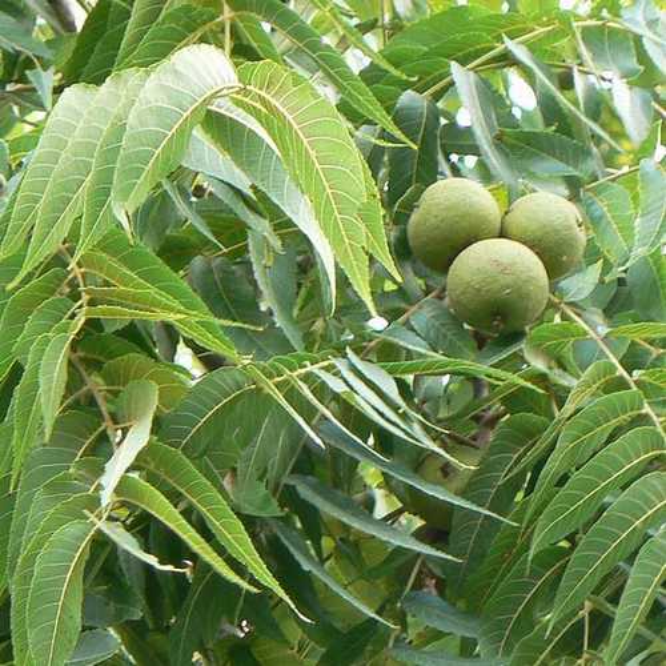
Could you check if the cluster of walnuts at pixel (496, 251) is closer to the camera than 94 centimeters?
No.
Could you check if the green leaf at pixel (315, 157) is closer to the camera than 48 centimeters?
No.
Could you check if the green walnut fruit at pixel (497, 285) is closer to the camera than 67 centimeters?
No.
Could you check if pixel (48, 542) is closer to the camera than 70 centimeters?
No.
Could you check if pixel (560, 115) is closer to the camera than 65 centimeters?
No.
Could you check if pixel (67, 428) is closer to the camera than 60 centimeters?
No.
